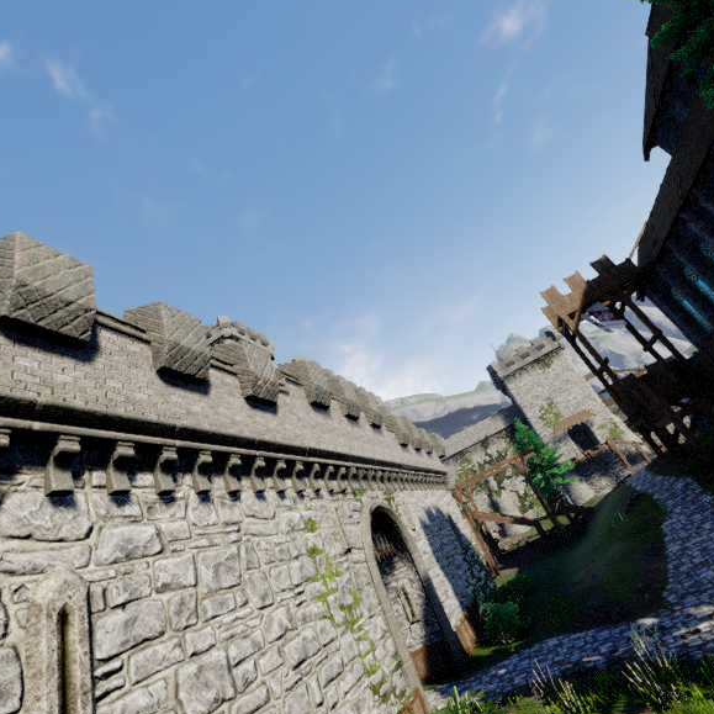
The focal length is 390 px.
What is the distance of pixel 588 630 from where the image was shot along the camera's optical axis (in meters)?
13.8

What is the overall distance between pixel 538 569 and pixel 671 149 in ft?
96.5

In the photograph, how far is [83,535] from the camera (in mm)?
6240

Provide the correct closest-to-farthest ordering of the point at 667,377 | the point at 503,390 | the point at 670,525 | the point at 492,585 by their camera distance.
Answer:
the point at 670,525 < the point at 667,377 < the point at 492,585 < the point at 503,390

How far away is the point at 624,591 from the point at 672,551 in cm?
257

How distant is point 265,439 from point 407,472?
1310cm

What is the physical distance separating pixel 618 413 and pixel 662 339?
119 ft

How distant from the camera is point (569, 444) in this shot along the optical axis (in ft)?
183

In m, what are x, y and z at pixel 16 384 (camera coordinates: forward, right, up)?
(6.01, -5.19, -0.41)

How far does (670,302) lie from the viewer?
28498 mm

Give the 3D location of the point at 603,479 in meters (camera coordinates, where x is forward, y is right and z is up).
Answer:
(53.20, 32.83, -16.20)

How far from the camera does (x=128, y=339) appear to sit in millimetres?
8579

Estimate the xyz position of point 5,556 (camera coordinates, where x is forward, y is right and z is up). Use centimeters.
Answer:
(527, -464, -263)

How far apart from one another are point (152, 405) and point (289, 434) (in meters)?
5.09

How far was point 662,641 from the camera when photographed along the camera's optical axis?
1081 centimetres

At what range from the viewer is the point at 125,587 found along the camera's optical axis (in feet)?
21.0

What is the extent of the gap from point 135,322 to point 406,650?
12407 mm

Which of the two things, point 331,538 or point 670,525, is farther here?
point 670,525

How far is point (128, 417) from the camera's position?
7456 mm

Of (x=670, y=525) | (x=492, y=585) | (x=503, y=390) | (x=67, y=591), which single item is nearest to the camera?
(x=67, y=591)

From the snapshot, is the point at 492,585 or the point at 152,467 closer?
the point at 152,467

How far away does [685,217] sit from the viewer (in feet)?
70.7

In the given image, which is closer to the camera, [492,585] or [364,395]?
[364,395]
